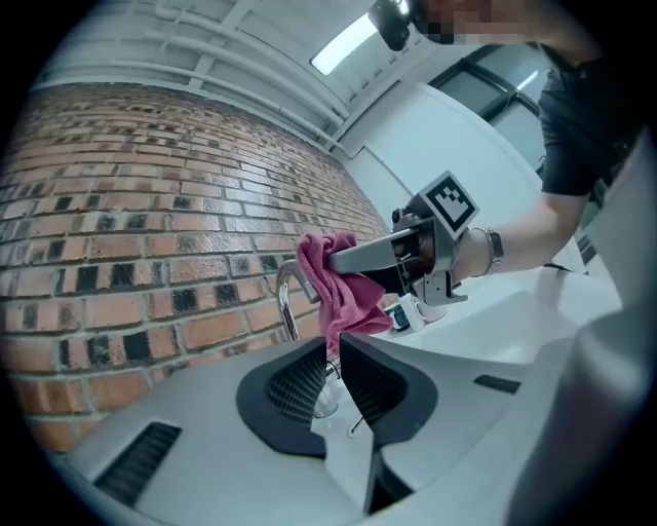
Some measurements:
Distance of the point at 244,160 relative to the point at 404,304 (cm)? Number only. 80
Estimate depth: the point at 244,160. (in cm) Number only. 52
Next: the point at 385,262 or the point at 317,186, which is closer to the camera? point at 385,262
If I'm looking through this camera, how far away is the point at 404,304 (cm)? Number only. 44
Find the real distance, not the image one, between the point at 254,148 and the point at 394,278. (in cm) Number only. 84
Is the point at 394,278 more distant from the camera than 38 centimeters? no
What's the distance from my viewpoint to the point at 205,354 (cm)? Number only. 19
Distance of the point at 317,186 relative to the point at 205,354 (cm)? Number only. 89
